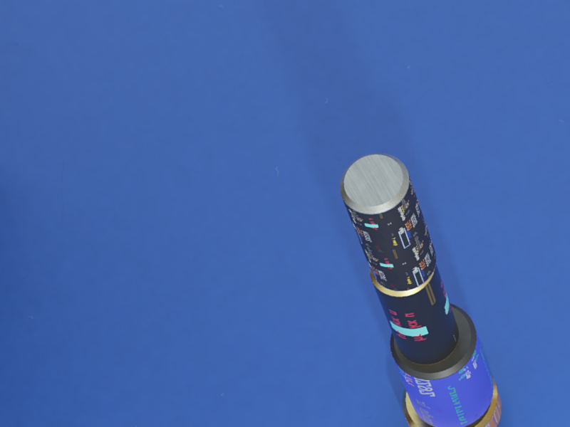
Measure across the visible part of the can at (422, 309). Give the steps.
Real size ≈ 5.2 cm
Opposite edges: (388, 321), (448, 300)
Size in pixels = √((448 − 388)² + (321 − 300)²) = 64 px
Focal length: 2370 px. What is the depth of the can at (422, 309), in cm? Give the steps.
Depth = focal length × real size ÷ size in pixels = 2370 × 5.2 ÷ 64 = 192.6 cm
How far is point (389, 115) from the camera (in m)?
2.293
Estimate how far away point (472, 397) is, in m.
2.035
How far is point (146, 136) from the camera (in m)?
2.343
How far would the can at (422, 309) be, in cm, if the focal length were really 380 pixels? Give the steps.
Depth = focal length × real size ÷ size in pixels = 380 × 5.2 ÷ 64 = 30.9 cm
